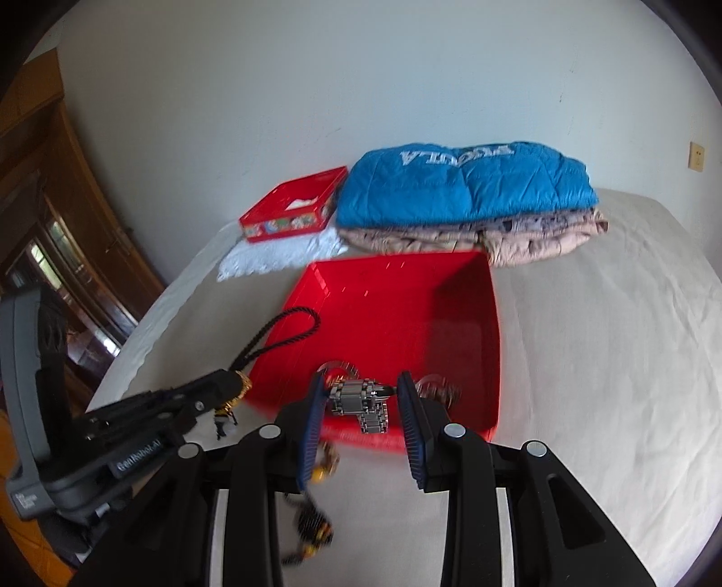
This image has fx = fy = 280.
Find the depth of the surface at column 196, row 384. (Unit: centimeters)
Roughly 14.6 cm from the viewpoint.
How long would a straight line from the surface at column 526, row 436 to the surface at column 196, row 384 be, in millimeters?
~283 mm
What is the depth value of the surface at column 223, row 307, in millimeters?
It's about 521 mm away.
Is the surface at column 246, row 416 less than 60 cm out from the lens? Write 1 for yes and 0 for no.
1
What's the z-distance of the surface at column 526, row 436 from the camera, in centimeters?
Maybe 21.4 cm.
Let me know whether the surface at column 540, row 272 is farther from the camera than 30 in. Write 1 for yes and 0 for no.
0
